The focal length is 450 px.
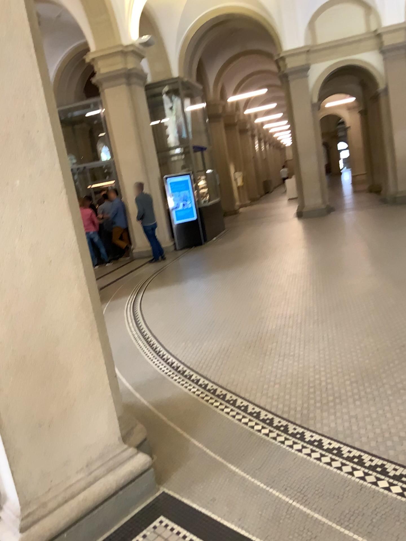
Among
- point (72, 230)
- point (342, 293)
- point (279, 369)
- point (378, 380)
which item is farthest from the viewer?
point (342, 293)

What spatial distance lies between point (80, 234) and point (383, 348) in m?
2.48

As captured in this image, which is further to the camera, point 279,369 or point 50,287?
point 279,369

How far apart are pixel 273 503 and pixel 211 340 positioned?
2298 mm

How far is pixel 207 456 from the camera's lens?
8.11ft

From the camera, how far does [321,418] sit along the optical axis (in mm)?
2646

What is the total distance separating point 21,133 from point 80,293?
2.42ft

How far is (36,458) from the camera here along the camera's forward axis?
1925 millimetres

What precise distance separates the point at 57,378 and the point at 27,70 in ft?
4.36

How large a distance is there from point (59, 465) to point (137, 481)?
0.42 meters

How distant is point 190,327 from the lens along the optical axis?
475 centimetres

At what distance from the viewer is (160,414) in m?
3.05

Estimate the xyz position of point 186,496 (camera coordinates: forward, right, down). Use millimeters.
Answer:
(2178, -85, 1100)

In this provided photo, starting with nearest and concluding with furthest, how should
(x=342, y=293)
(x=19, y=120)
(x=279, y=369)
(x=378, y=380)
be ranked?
(x=19, y=120) → (x=378, y=380) → (x=279, y=369) → (x=342, y=293)

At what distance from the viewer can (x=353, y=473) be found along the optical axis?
214 cm

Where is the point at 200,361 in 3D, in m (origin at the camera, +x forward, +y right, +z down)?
(3.83, -0.02, 0.78)

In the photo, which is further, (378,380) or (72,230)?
(378,380)

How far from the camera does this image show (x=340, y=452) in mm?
2309

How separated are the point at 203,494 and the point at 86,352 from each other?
2.91 feet

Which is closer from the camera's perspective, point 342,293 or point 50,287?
point 50,287

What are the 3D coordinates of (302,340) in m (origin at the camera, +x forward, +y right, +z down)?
(3.90, 0.85, 0.62)

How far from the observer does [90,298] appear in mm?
2154

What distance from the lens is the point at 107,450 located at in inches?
86.4
